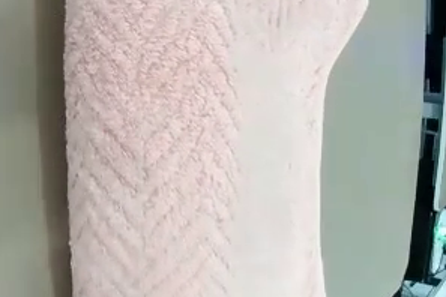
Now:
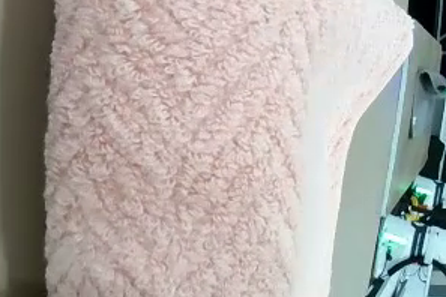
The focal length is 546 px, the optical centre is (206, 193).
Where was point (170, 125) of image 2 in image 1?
[132, 36]
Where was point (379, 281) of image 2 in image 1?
[436, 278]
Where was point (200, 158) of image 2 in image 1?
[152, 56]
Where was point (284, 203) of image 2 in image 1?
[215, 88]
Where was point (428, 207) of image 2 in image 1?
out of view
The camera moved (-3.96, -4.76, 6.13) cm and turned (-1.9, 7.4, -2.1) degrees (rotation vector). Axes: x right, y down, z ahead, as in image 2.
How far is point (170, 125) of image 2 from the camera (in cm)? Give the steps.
Same point in image 1: (132, 36)
Lens distortion: too large to triangulate
Depth by eye ≈ 11.7 cm
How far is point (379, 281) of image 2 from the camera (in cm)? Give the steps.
Same point in image 1: (436, 278)
Lens distortion: too large to triangulate
Depth by eye ≈ 175.8 cm
